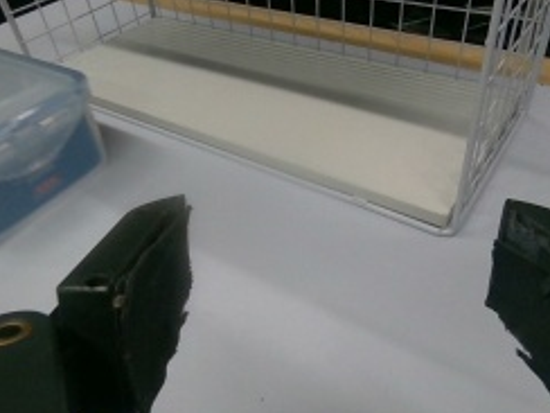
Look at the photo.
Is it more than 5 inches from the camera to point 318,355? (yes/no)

yes

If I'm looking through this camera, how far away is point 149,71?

17.6 inches

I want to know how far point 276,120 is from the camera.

14.4 inches

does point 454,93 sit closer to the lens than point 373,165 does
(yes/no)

no

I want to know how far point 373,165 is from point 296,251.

3.1 inches

